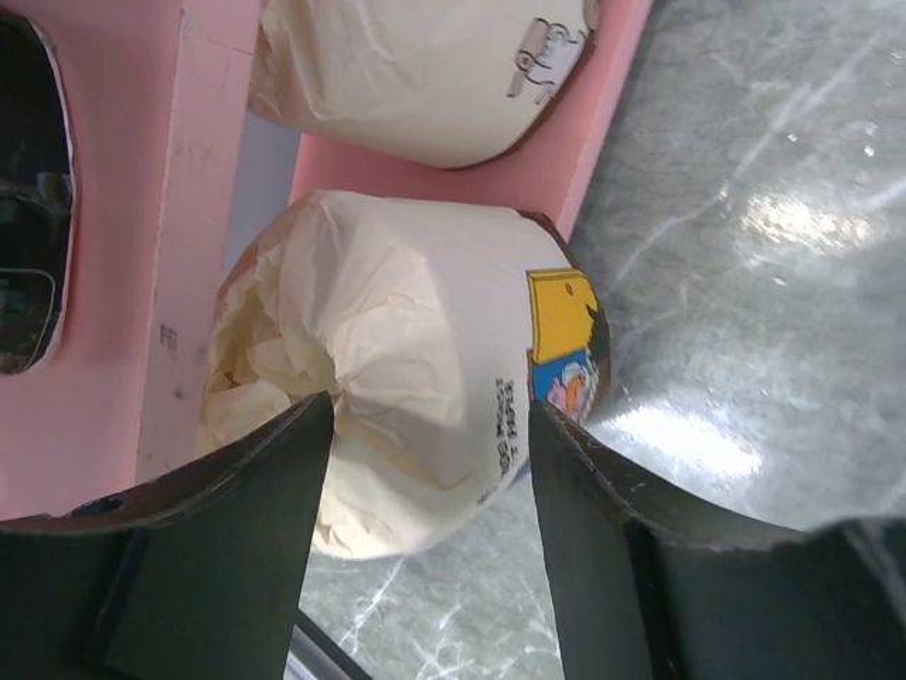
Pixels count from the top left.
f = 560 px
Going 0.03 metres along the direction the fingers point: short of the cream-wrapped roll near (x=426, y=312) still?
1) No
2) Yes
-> 1) No
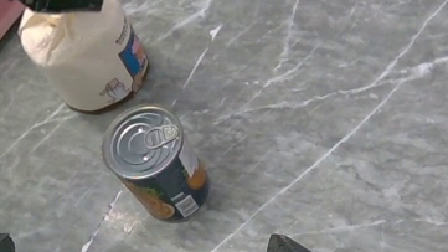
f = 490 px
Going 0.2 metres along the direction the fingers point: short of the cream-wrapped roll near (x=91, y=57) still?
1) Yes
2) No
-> 1) Yes
